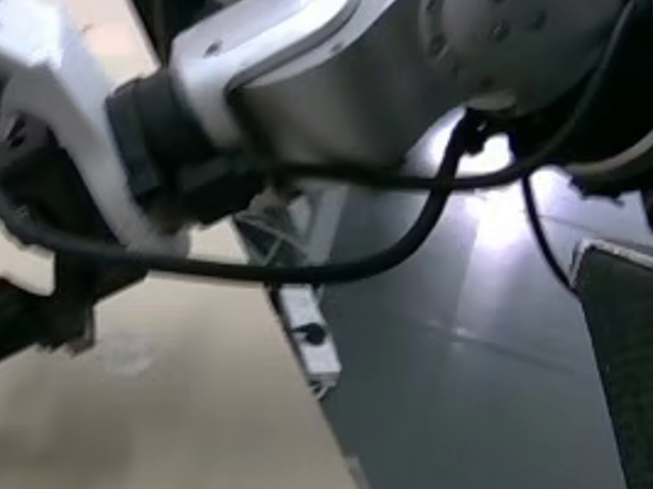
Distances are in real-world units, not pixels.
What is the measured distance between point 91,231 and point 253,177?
2.07 inches

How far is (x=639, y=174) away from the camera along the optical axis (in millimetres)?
354

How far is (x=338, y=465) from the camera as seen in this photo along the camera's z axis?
1.146 feet

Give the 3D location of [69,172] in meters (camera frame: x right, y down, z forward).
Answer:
(-0.077, -0.022, 0.285)

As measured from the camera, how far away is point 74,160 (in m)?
0.282

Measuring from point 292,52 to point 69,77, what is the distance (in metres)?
0.063

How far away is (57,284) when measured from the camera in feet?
1.003

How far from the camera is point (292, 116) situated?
285mm

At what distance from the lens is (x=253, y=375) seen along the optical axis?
0.390 m

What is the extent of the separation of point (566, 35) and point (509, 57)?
0.070ft

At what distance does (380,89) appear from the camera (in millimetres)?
283

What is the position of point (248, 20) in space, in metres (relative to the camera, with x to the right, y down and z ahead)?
(-0.024, -0.067, 0.296)

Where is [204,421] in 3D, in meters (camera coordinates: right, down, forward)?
(-0.046, 0.067, 0.358)

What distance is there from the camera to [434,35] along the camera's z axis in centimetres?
28.2

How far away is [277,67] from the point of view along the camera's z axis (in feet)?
0.922
